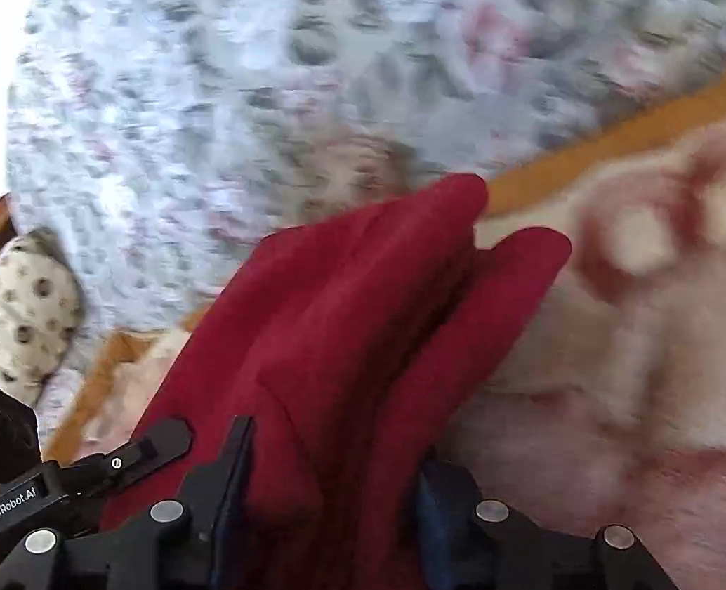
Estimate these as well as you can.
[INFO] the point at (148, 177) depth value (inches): 19.2
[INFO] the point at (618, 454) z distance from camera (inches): 4.7
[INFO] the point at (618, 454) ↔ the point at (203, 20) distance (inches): 17.9
